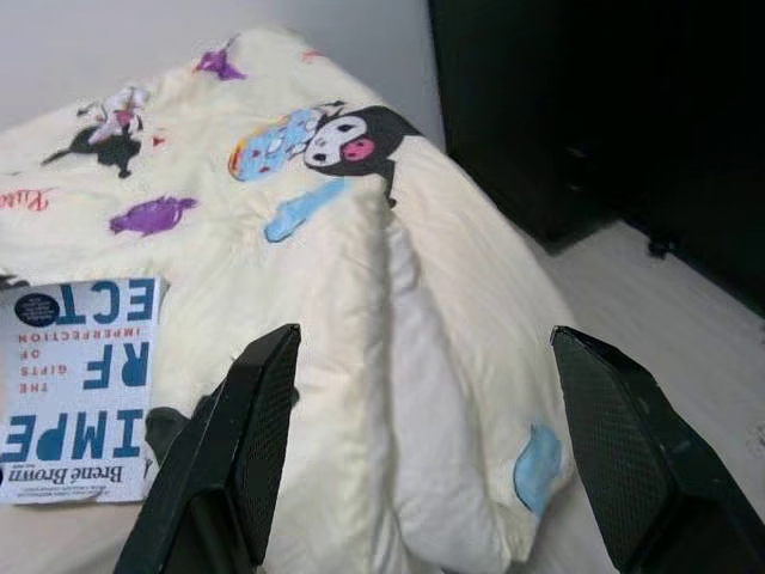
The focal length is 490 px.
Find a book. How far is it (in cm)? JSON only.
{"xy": [78, 371], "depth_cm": 44.4}
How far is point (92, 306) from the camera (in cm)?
45.5
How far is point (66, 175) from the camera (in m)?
0.745
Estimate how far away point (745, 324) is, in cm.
92.6
